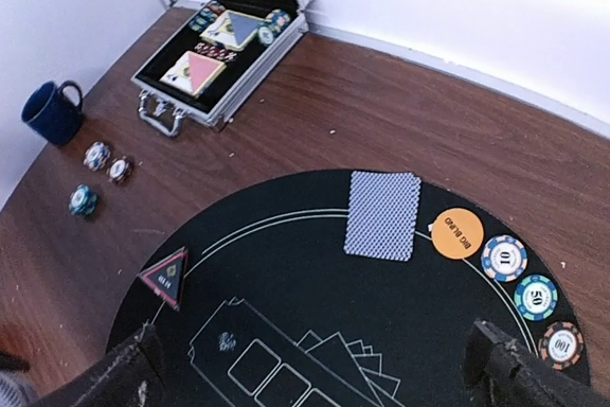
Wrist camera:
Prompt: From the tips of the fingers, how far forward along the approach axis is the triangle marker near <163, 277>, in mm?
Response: 210 millimetres.

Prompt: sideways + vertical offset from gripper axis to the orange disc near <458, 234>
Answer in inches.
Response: Right: 5.1 inches and down: 3.8 inches.

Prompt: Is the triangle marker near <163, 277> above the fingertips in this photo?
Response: Yes.

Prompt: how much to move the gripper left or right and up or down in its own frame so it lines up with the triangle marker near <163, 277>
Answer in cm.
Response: Left: 16.2 centimetres and down: 17.0 centimetres.

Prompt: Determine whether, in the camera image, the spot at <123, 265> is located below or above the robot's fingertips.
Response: Above.

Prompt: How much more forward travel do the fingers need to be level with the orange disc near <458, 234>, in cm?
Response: 18.9 centimetres.

